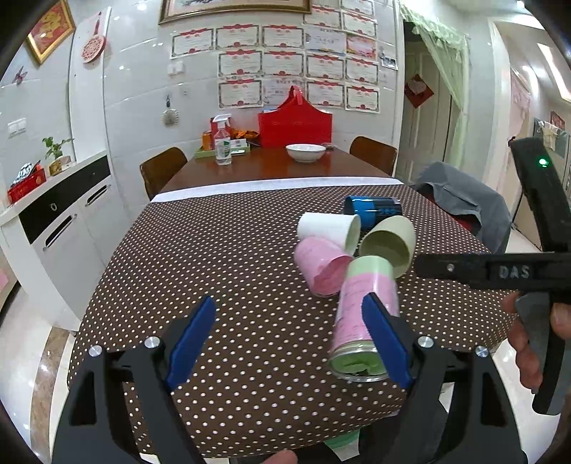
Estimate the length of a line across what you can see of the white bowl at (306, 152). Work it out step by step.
Physical span ~ 15.1 cm
Edges: (287, 153), (324, 153)
Span in the image = 324 - 287 = 37 px
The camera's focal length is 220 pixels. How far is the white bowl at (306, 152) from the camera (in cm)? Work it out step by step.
Distance = focal length * physical span / span in the image = 220 * 15.1 / 37 = 89.8 cm
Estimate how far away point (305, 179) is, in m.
0.66
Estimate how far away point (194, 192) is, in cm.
59.4
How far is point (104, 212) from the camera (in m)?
1.06
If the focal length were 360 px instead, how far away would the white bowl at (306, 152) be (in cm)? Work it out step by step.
Distance = focal length * physical span / span in the image = 360 * 15.1 / 37 = 146.9 cm
